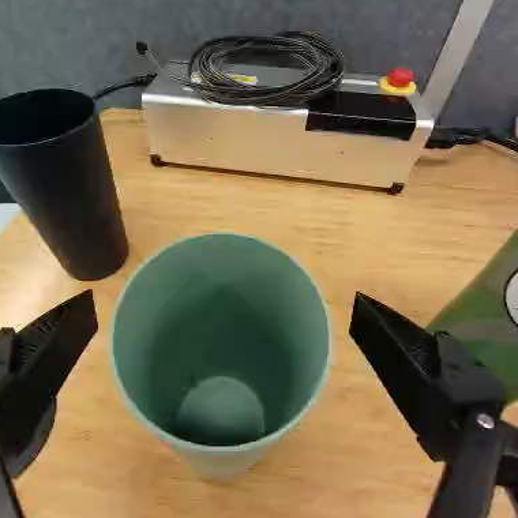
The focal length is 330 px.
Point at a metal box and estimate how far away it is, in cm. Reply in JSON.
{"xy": [282, 136], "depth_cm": 40.4}
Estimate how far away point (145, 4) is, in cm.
51.1
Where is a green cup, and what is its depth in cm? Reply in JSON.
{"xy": [220, 342], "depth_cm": 22.5}
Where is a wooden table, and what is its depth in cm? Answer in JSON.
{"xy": [296, 491], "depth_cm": 22.0}
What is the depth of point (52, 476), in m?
0.224
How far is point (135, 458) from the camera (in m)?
0.232
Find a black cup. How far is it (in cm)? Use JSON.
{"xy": [63, 186], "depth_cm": 24.1}
